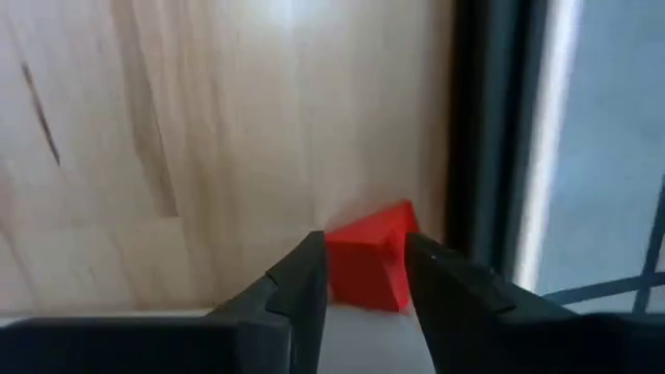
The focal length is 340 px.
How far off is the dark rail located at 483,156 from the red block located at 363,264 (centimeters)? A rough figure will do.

about 6 cm

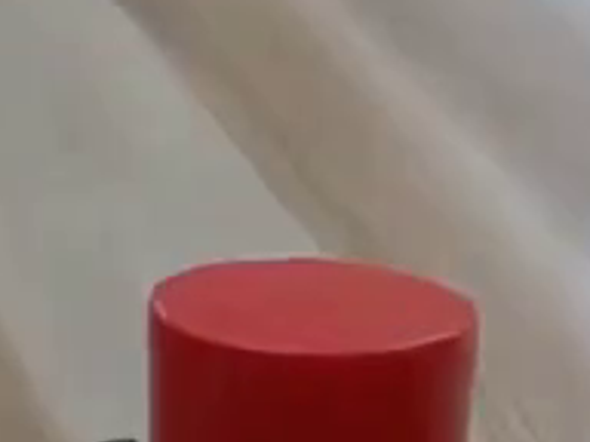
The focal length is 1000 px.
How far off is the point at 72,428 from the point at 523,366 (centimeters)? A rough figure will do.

about 12 cm

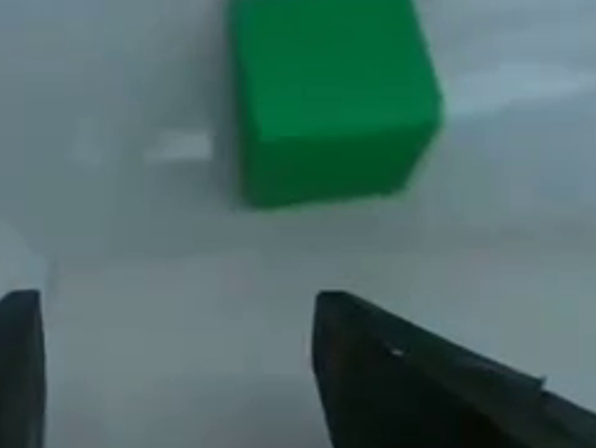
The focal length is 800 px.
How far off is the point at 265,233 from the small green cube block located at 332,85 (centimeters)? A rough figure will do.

about 4 cm

